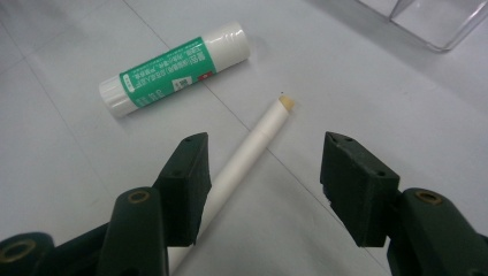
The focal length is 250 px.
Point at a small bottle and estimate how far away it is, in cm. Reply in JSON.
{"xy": [218, 50], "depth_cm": 15.4}
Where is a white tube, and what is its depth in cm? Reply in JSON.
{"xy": [234, 170], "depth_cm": 14.0}
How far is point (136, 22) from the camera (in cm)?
20.1
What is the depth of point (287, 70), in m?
0.17
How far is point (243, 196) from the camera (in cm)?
14.6
